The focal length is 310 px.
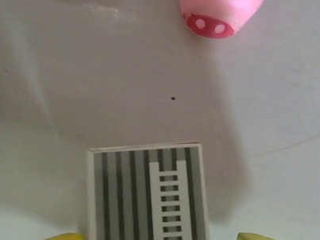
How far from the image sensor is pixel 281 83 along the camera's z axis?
0.366ft

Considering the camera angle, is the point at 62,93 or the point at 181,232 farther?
the point at 62,93

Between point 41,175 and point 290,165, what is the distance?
83 millimetres

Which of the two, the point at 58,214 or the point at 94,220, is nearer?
the point at 94,220

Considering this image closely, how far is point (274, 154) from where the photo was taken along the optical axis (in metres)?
0.105

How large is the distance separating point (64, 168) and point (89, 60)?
0.129 ft

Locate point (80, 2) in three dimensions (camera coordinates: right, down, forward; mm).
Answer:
(-30, -44, 119)

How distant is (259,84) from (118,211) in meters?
0.071

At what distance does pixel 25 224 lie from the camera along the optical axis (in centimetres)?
9.9

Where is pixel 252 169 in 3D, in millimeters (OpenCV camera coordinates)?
(31, 17, 104)

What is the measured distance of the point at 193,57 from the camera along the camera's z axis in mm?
114

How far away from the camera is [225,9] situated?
100mm

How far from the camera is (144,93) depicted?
110 mm

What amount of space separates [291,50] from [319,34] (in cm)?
1.3

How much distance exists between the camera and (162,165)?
0.222 feet

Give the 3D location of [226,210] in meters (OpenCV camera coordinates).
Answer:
(0.022, 0.030, 0.101)

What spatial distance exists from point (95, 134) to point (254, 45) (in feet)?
0.213

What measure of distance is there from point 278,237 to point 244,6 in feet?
0.245

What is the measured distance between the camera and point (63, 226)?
0.099 meters

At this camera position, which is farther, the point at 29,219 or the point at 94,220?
the point at 29,219

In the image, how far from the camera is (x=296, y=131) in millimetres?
107
